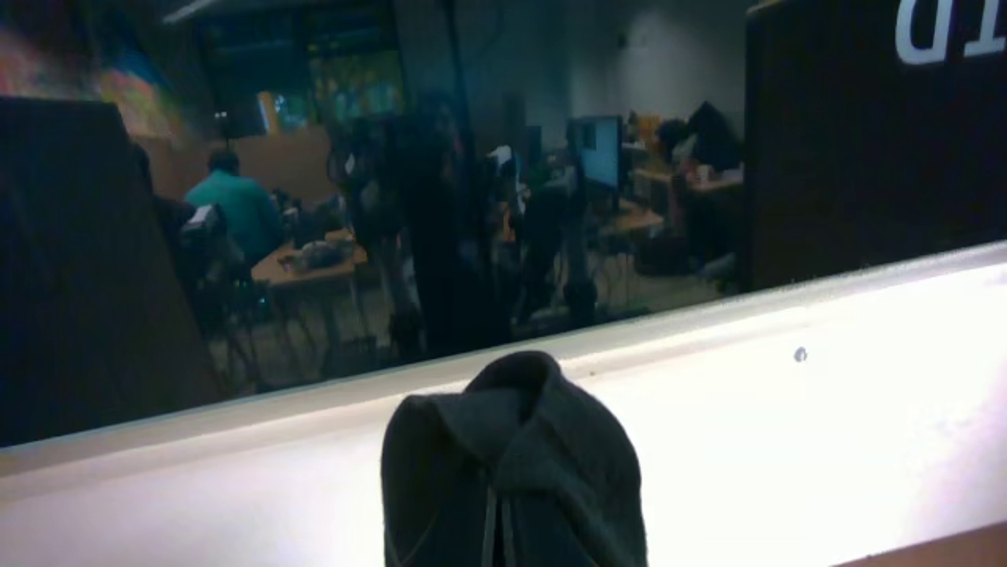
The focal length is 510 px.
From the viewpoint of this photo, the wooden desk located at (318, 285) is 49.9 cm away.
